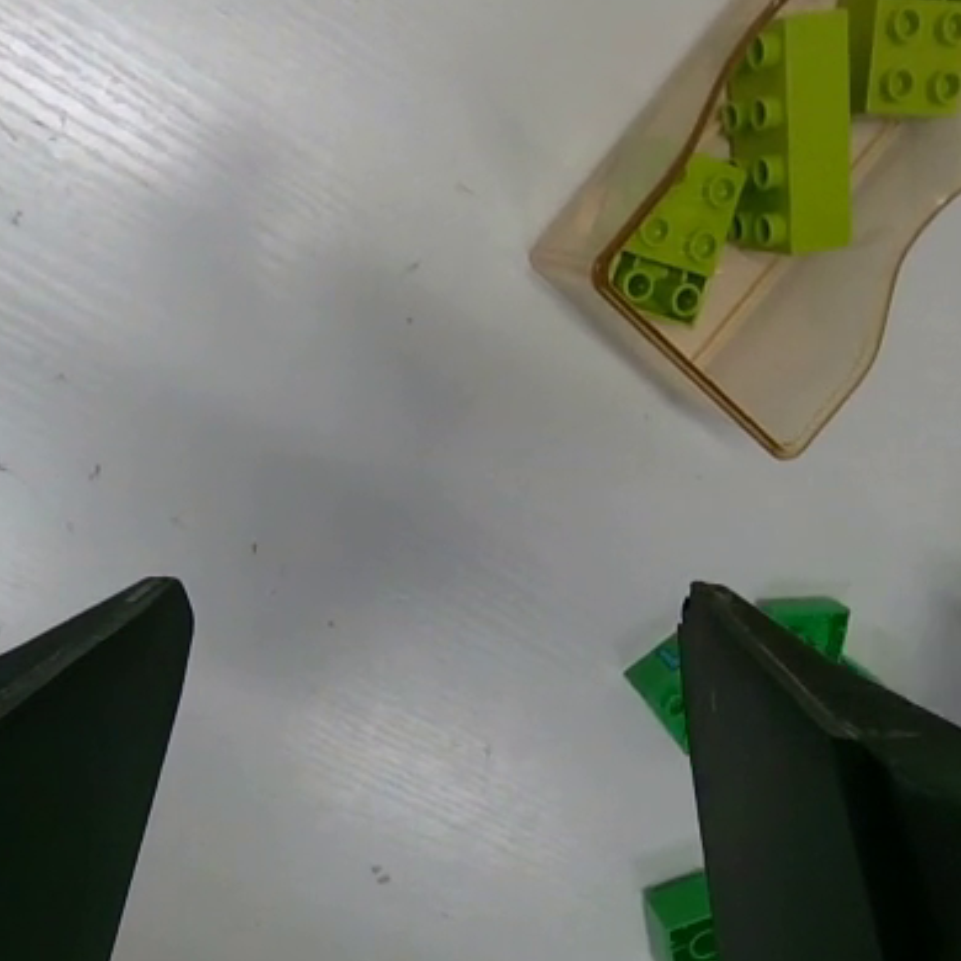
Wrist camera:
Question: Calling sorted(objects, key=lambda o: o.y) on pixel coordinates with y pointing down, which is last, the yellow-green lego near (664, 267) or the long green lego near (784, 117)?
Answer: the yellow-green lego

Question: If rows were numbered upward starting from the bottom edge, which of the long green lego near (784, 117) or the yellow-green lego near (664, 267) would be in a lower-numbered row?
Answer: the yellow-green lego

